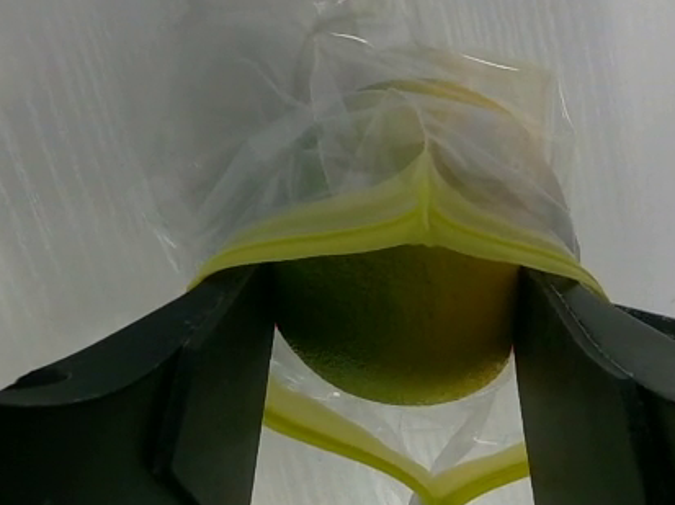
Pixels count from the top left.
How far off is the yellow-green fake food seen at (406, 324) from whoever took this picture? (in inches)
4.7
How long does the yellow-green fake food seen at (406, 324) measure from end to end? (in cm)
4.8
